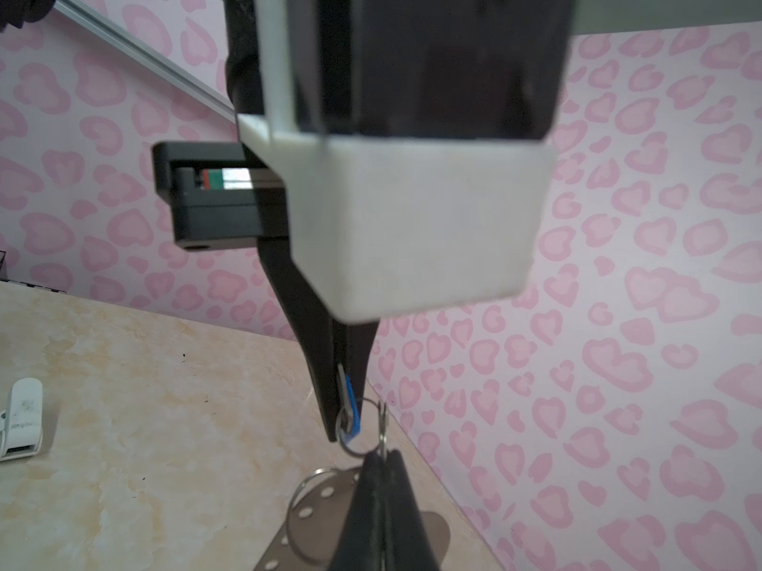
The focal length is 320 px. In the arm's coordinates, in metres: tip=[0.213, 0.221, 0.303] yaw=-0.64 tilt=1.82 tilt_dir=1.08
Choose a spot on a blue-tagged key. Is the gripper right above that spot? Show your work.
Blue-tagged key: at (350, 402)
Going straight down, the gripper lands: below the picture
Offset right in the picture ≈ -0.011 m
Offset up in the picture ≈ 0.025 m
Picture right, in the arm's axes = (cos(yaw), sin(yaw)) = (cos(-0.64), sin(-0.64)) = (0.802, -0.597)
Picture up, in the arm's axes = (-sin(yaw), cos(yaw)) = (0.597, 0.802)
Move = offset right × picture right + offset up × picture up = -0.011 × (0.802, -0.597) + 0.025 × (0.597, 0.802) = (0.006, 0.027) m
New position = tip + move = (0.213, 0.221) + (0.006, 0.027) = (0.219, 0.248) m
Length of the move = √(0.006² + 0.027²) = 0.028 m
Lined up (within 0.02 m)? 0.028 ≥ 0.02, so no
